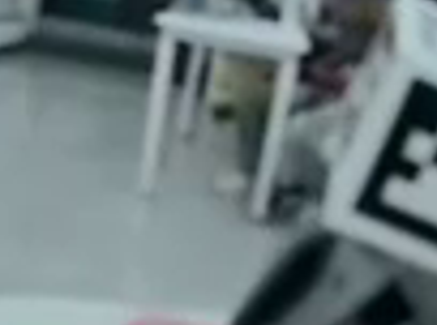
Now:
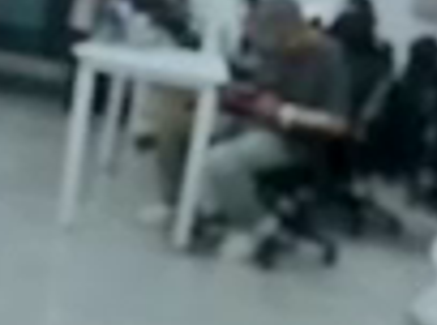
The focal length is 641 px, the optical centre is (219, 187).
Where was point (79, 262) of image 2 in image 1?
[158, 229]
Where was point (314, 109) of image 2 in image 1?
hidden
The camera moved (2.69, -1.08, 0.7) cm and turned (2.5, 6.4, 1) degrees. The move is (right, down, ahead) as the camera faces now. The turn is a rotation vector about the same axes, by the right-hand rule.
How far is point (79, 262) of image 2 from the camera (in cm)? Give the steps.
In image 1: (158, 229)
Lens distortion: small
Without the rotation = (158, 229) rotated by (-2.5, -6.4, -1) degrees = (85, 260)
Parallax in x = 85 - 79 = 6 px, too small to triangulate
Depth: about 236.5 cm
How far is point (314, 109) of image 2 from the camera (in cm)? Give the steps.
In image 1: hidden, so can't triangulate
Depth: about 257.5 cm
